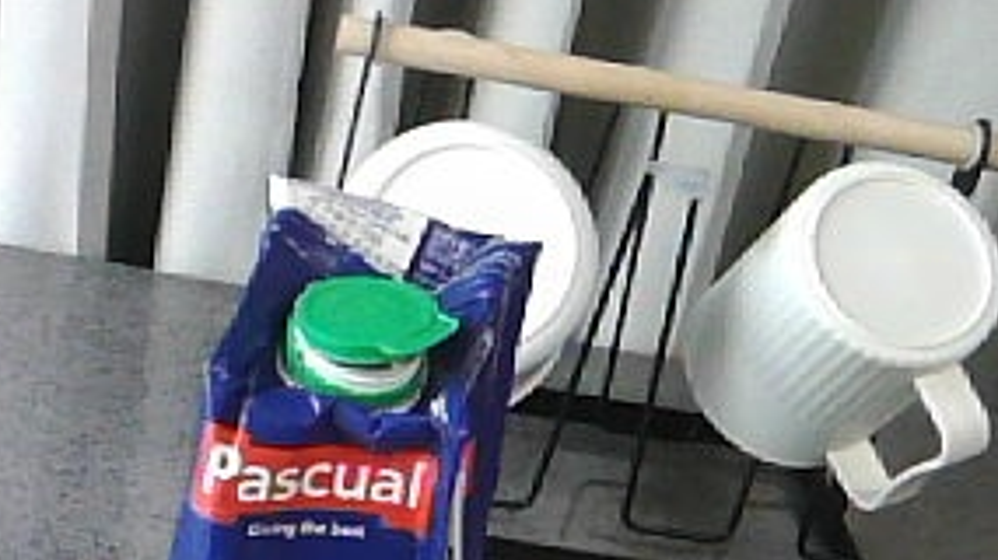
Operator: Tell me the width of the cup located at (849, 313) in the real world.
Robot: 0.116 m.
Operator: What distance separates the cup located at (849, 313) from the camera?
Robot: 0.566 m.
